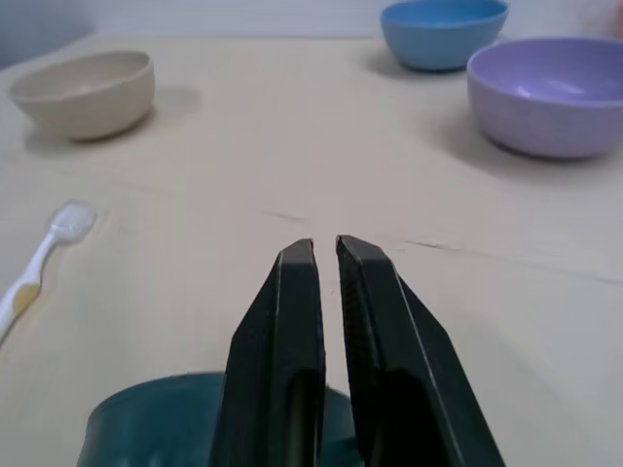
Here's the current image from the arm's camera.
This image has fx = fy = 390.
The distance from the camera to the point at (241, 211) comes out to 28 cm.
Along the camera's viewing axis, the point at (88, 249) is 27 cm out.
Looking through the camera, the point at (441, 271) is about 22 cm away.
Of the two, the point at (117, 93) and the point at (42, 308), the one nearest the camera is the point at (42, 308).
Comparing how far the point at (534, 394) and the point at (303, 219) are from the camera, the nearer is the point at (534, 394).
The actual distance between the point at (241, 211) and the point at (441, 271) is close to 14 cm.
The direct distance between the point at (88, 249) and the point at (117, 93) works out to 17 cm.
